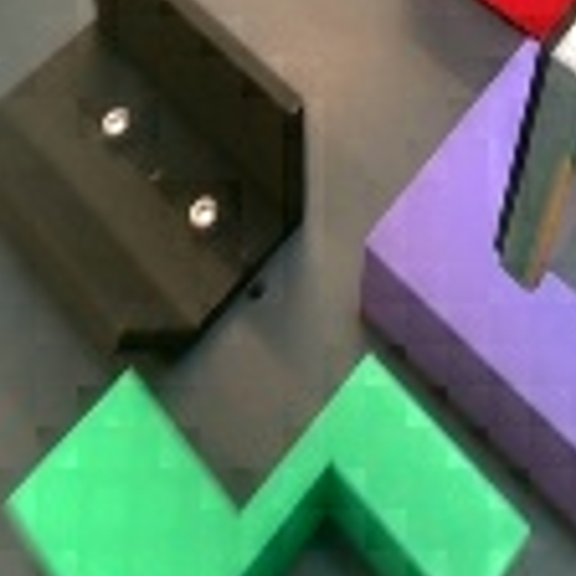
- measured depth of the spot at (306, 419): 273 mm.
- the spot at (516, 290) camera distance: 256 mm.
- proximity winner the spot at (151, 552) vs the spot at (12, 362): The spot at (151, 552).
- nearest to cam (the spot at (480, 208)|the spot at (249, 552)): The spot at (249, 552).
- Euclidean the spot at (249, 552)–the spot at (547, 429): 92 mm.
